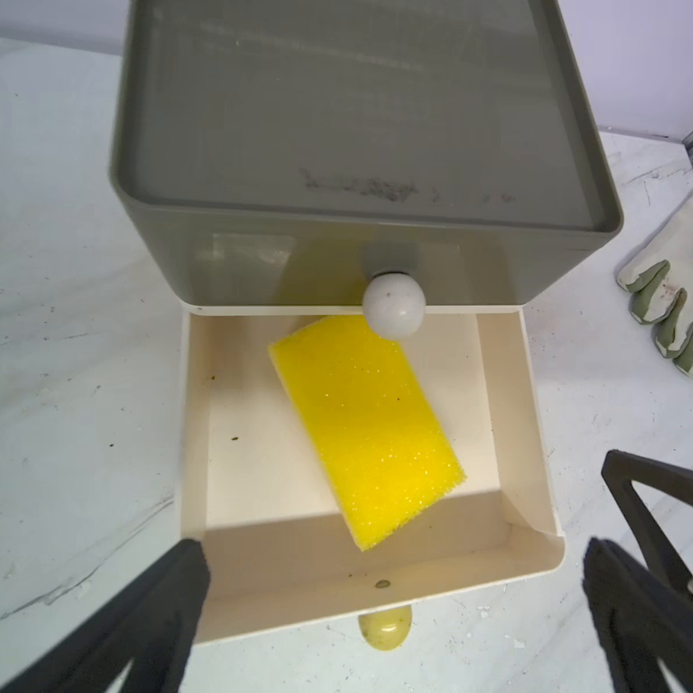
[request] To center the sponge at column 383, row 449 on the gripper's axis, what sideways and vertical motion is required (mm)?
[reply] 9 mm left / 58 mm down
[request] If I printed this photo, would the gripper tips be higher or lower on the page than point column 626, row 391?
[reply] lower
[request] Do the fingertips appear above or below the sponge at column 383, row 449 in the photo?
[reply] below
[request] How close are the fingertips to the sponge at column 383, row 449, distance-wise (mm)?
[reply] approximately 119 mm
